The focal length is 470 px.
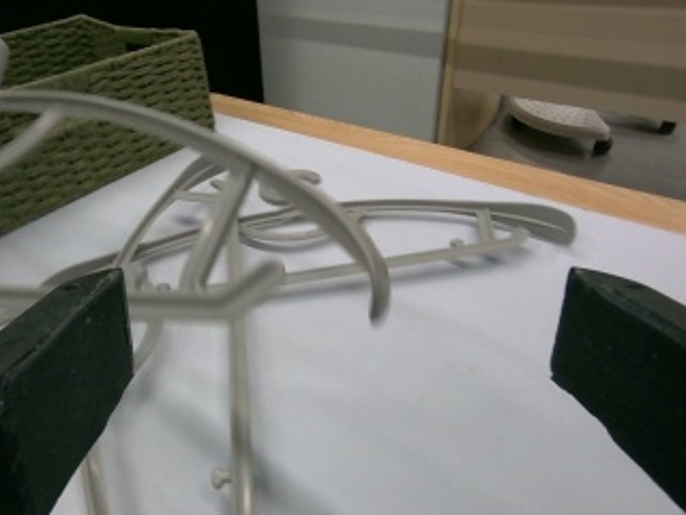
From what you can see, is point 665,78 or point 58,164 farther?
point 665,78

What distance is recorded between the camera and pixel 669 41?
1.18 m

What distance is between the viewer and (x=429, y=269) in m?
0.37

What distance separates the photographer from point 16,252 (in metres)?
0.39

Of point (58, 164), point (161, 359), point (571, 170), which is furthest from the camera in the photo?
point (571, 170)

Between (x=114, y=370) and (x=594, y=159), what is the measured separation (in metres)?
1.91

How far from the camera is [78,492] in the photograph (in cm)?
23.0

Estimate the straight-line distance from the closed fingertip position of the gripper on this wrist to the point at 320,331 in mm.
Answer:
212

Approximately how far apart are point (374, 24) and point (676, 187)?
42.54 inches

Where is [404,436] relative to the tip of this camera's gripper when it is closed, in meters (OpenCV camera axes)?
(0.035, 0.092, 0.146)

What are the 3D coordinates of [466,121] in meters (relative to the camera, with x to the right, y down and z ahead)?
(0.433, -0.485, 1.703)

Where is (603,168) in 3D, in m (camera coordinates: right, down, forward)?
(0.881, -0.303, 1.668)

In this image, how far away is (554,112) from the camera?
1.78 m

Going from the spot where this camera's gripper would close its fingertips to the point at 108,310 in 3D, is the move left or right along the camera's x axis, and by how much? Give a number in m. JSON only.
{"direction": "left", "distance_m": 0.040}

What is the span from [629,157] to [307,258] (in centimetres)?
172.5

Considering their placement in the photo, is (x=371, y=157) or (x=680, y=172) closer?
(x=371, y=157)

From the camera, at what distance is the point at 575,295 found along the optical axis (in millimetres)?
92

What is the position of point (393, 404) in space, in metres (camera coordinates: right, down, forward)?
(0.029, 0.085, 0.275)

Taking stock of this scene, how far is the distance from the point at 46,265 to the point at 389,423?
317mm

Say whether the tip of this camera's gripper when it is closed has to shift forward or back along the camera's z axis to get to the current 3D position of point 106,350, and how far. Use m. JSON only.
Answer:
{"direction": "back", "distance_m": 0.033}

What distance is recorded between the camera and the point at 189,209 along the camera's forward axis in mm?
445

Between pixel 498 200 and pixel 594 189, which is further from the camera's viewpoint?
pixel 594 189

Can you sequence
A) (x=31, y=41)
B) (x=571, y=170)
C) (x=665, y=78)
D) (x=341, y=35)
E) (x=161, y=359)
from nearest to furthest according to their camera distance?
(x=161, y=359) → (x=31, y=41) → (x=665, y=78) → (x=341, y=35) → (x=571, y=170)

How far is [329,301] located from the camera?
34.2cm

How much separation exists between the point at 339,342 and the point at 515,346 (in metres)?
0.11

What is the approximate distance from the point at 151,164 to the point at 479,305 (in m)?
0.39

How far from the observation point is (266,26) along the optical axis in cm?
166.9
